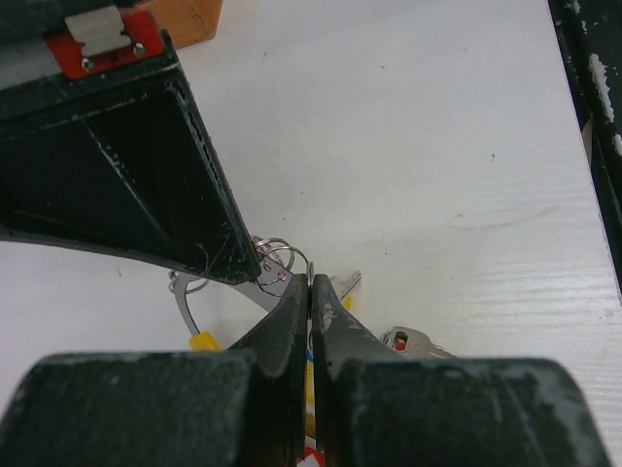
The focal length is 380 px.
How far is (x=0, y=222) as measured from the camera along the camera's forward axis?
0.315ft

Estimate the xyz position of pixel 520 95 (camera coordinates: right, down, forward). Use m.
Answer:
(0.120, -0.080, 0.221)

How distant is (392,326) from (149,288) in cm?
17.2

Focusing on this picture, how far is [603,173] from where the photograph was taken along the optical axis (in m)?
0.190

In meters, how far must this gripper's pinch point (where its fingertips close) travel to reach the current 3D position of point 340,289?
0.069

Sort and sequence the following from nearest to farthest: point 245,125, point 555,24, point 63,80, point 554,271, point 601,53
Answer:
point 63,80 → point 554,271 → point 601,53 → point 555,24 → point 245,125

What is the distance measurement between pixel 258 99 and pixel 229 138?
3.9cm

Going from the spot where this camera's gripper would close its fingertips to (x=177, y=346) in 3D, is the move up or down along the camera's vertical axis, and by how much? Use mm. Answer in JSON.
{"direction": "down", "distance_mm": 53}

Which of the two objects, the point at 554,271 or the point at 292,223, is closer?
the point at 554,271

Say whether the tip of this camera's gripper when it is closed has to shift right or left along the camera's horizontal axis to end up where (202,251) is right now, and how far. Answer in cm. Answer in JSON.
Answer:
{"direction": "left", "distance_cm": 3.6}

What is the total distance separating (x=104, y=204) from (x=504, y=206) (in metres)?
0.185

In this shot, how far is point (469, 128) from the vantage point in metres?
0.225

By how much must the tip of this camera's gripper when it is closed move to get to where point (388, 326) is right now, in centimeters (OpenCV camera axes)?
(4.0, 3.0, 4.9)

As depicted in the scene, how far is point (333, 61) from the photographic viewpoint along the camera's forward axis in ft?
0.938

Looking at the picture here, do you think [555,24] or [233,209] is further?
[555,24]

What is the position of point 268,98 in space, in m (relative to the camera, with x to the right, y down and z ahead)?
(-0.038, -0.105, 0.296)

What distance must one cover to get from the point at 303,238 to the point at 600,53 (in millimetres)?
199

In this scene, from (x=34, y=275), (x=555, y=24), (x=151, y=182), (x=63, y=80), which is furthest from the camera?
(x=34, y=275)

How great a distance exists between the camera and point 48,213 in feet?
0.338

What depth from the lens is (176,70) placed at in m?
0.084

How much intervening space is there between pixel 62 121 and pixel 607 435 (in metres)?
0.213

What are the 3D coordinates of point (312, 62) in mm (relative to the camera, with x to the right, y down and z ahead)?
(-4, -132, 293)

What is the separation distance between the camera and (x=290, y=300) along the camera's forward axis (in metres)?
0.114

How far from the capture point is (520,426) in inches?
1.18

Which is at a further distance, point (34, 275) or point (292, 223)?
point (34, 275)

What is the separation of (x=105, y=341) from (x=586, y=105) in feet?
1.098

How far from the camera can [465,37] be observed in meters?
0.252
